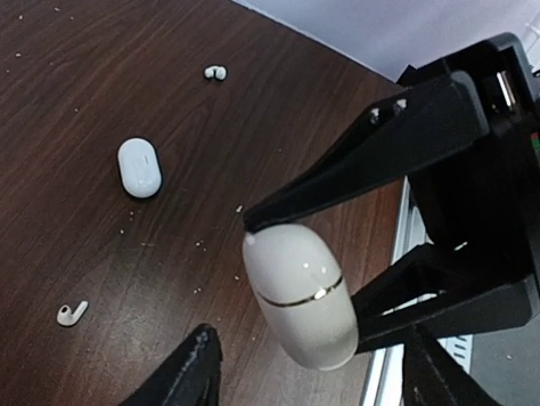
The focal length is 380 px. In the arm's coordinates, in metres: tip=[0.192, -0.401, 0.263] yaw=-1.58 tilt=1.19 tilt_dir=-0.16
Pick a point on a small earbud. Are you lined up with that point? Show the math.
Small earbud: at (65, 317)
Going straight down, the gripper lands at: (311, 345)
Error right in the picture ≈ -0.131 m
Error up in the picture ≈ 0.042 m
Picture right, in the arm's axes = (cos(yaw), sin(yaw)) = (cos(-1.58), sin(-1.58)) = (-0.009, -1.000)
Picture up, in the arm's axes = (-sin(yaw), cos(yaw)) = (1.000, -0.009)
Move = error right * picture right + error up * picture up = -0.131 * (-0.009, -1.000) + 0.042 * (1.000, -0.009) = (0.043, 0.131) m
Goal = tip + move = (0.192, -0.401) + (0.043, 0.131) = (0.235, -0.270) m
Distance to move = sqrt(0.043^2 + 0.131^2) = 0.138 m
Lined up (within 0.02 m)? 0.138 >= 0.02, so no
